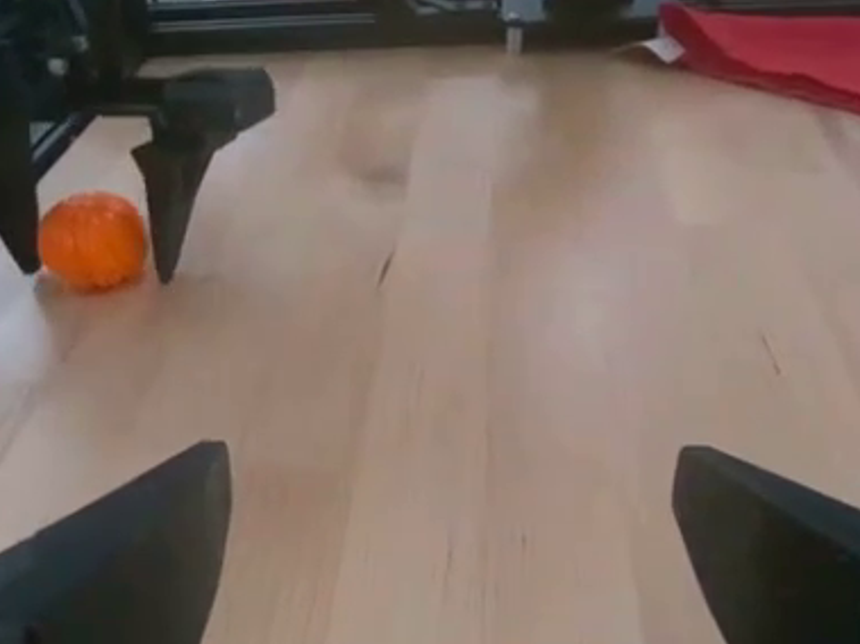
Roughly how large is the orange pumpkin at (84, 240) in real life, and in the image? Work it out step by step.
True size ≈ 5.1 cm
Opposite edges: (39, 240), (146, 240)
Size in pixels = 146 − 39 = 107 px
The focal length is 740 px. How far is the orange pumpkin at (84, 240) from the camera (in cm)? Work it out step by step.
Distance from the camera = focal length × true size / size in pixels = 740 × 5.1 / 107 = 35.3 cm
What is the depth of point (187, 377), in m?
0.316
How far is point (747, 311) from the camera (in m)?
0.317
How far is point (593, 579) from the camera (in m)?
0.232
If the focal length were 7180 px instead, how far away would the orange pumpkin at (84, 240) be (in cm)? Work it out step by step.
Distance from the camera = focal length × true size / size in pixels = 7180 × 5.1 / 107 = 342.2 cm
